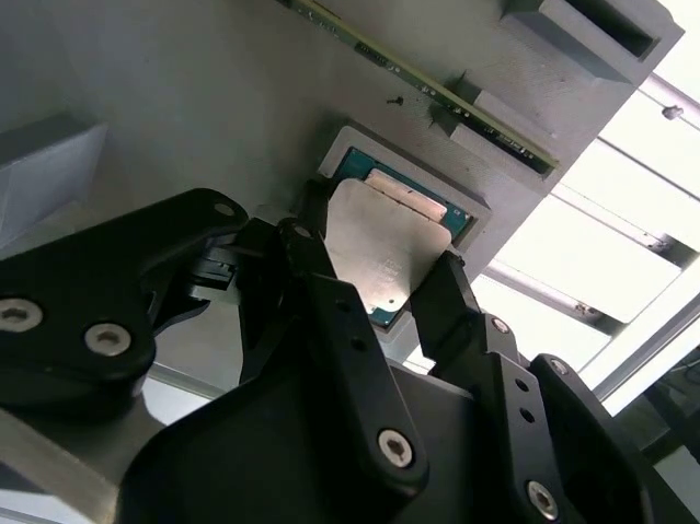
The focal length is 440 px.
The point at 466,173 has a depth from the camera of 14.7 cm.
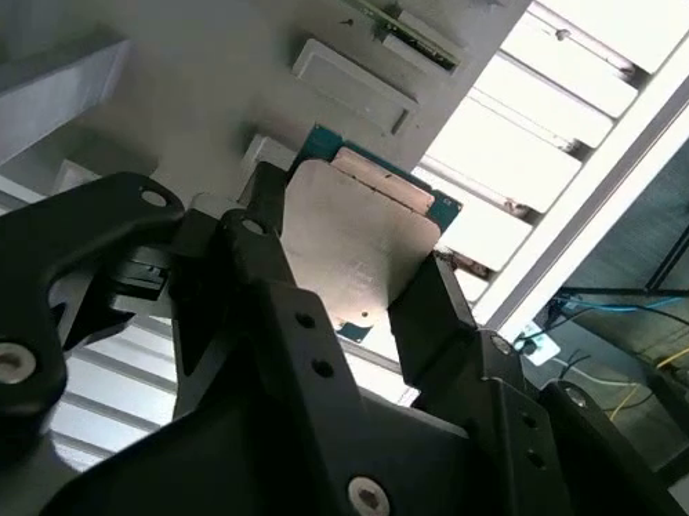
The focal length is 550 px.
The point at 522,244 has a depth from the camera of 29.9 cm.
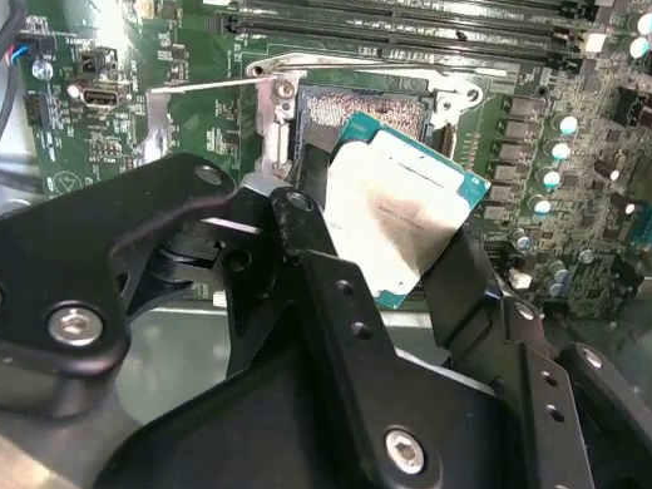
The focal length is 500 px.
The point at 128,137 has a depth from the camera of 22.4 cm.
